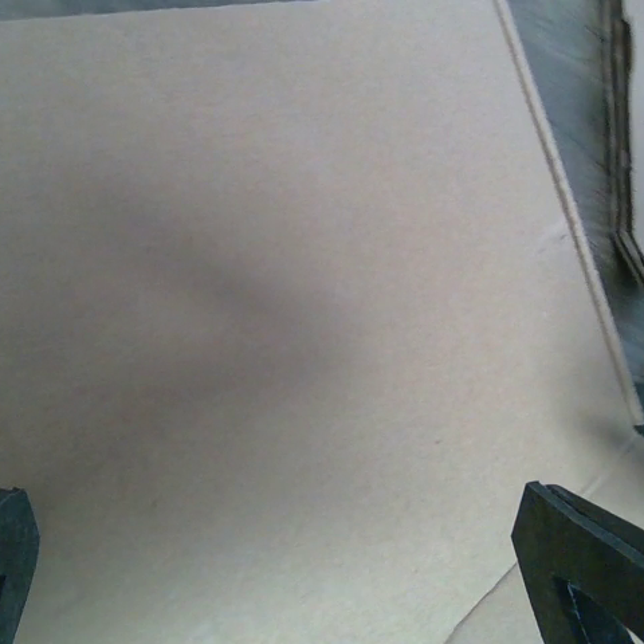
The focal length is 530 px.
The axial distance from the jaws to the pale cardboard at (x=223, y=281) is 0.110 metres.
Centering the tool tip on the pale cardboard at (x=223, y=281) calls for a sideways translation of 0.019 metres to the left.
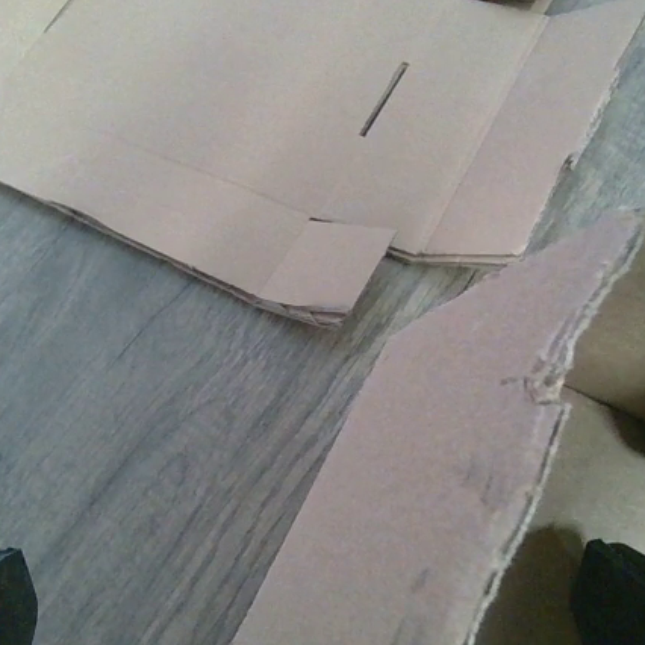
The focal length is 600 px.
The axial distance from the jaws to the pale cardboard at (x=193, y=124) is 0.329 metres.
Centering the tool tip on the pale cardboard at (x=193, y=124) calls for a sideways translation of 0.069 metres to the left.
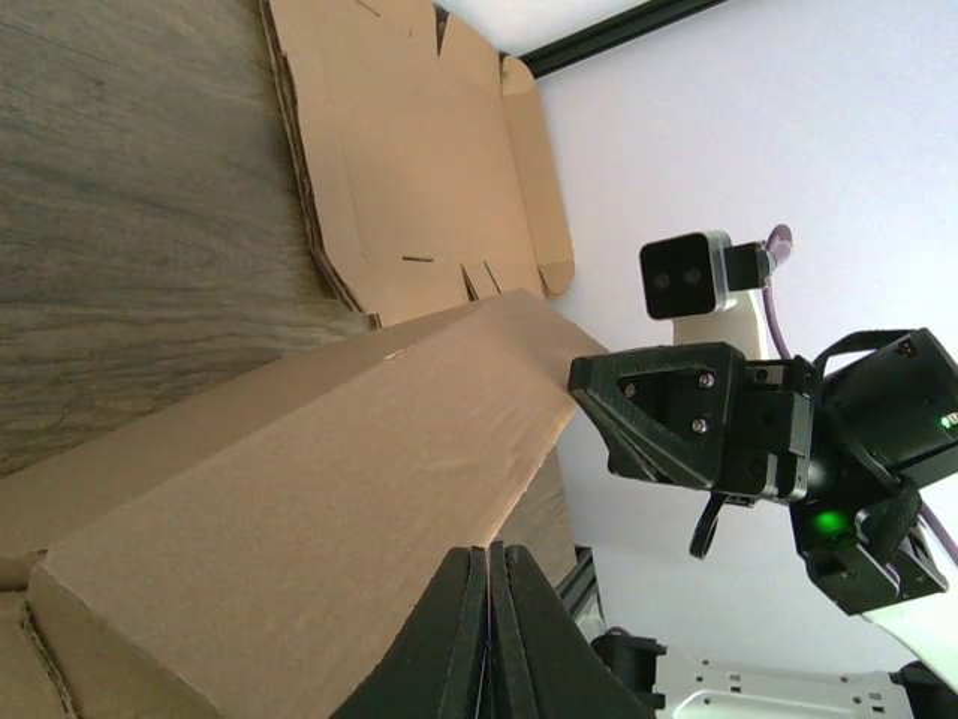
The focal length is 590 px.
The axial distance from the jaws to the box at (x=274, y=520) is 0.026 metres.
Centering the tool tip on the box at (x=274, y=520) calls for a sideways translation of 0.045 metres to the left.
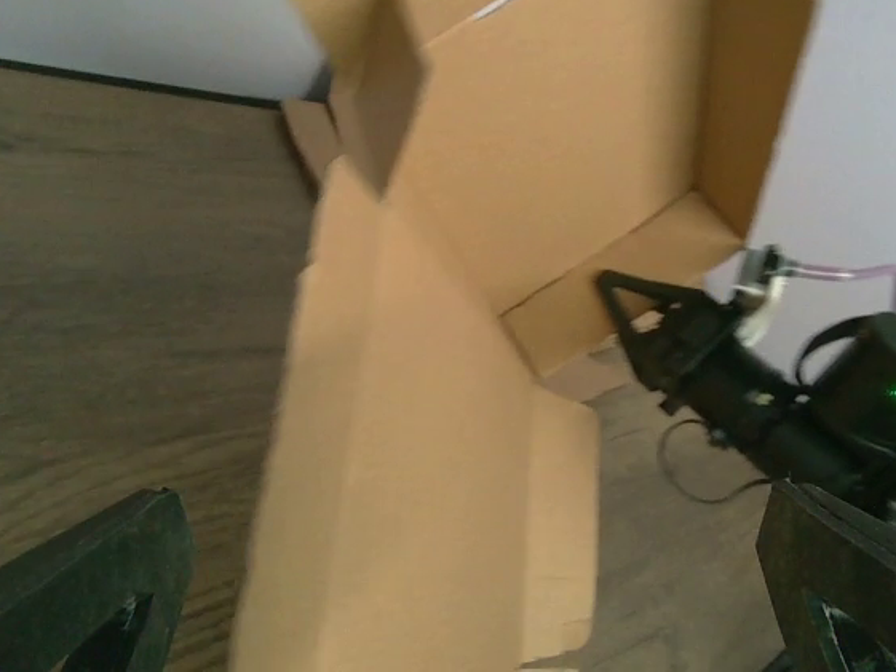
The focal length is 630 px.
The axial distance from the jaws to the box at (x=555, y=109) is 0.261 metres.
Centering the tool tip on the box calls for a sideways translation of 0.042 metres to the right.
